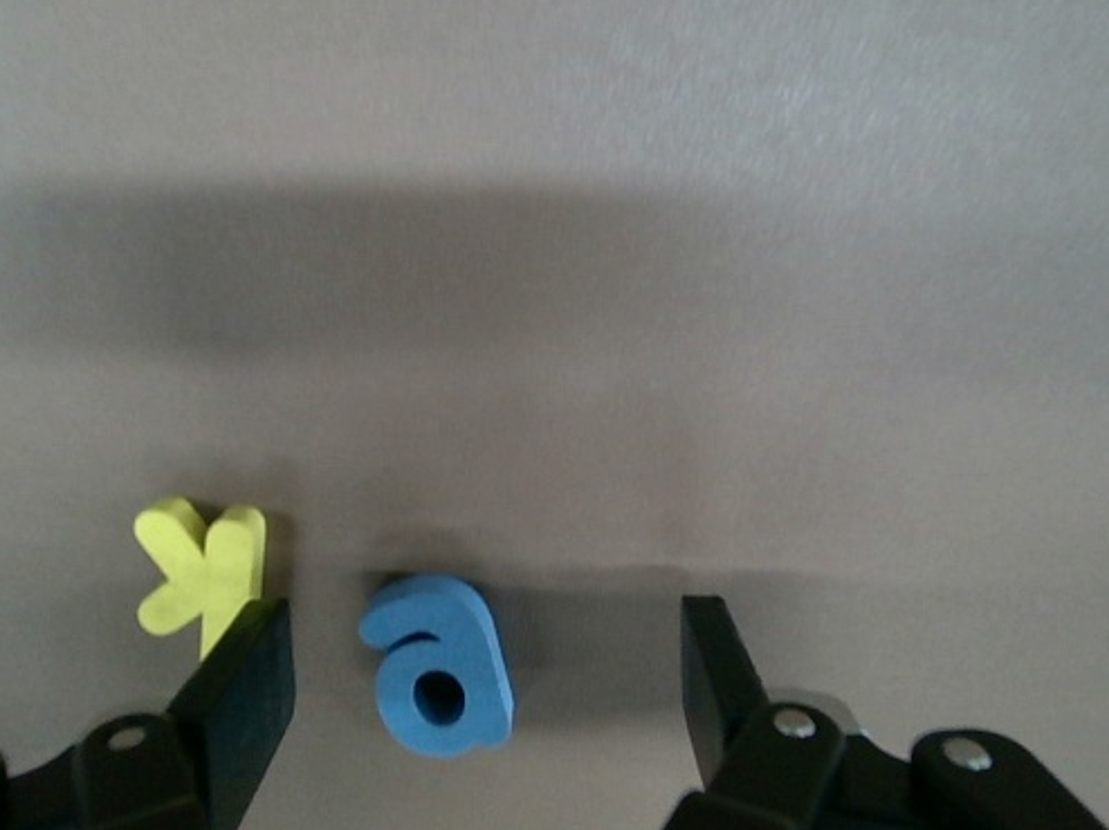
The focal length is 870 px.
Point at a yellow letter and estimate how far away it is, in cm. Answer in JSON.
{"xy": [207, 573], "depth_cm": 15.7}
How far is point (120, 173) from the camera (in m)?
0.153
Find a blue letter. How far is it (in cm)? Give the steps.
Pixel: (436, 660)
Edge pixels: (414, 575), (459, 755)
Size in the image = sqrt((459 - 414)^2 + (755 - 575)^2) = 186 px
Physical size ≈ 3.6 cm
Depth = focal length * physical size / size in the image = 870 * 3.6 / 186 = 16.8 cm
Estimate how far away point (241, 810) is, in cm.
12.6
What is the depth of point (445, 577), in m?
0.163
